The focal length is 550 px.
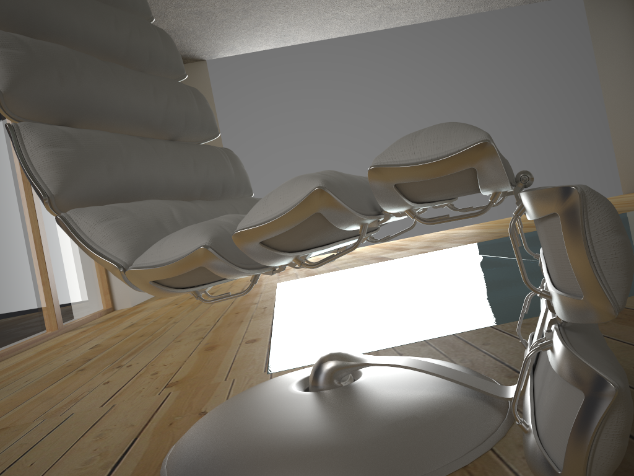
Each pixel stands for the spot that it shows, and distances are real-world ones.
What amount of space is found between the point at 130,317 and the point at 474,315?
2.46m

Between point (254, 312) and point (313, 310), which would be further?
point (254, 312)

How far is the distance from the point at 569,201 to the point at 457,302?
1248mm

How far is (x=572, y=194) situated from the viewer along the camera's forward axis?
1.57 ft

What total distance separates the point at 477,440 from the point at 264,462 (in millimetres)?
265

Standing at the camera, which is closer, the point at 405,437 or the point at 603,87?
the point at 405,437

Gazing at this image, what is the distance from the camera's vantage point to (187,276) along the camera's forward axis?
0.66 meters

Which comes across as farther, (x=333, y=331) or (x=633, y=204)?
(x=633, y=204)

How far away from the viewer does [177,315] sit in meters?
2.92

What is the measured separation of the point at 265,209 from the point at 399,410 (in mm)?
335

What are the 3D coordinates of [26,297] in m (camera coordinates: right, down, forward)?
(-1.51, 0.39, 2.85)

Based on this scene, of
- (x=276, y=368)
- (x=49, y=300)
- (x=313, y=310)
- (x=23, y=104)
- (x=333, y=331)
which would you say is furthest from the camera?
(x=49, y=300)

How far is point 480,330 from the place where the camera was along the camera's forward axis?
128cm

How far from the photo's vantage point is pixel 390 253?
4.35m

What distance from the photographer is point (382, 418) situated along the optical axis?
2.33ft

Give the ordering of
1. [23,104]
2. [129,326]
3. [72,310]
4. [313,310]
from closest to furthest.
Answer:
[23,104] → [313,310] → [129,326] → [72,310]

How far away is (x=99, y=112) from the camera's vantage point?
889mm

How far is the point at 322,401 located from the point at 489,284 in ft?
4.15

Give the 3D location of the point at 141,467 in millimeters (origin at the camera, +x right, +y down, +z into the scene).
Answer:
(-269, 376, 840)

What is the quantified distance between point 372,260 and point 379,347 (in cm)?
273

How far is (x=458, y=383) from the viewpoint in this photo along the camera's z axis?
78 cm

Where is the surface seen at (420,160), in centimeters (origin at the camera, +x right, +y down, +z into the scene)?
(10, -6, 53)

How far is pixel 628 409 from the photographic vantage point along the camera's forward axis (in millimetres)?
491
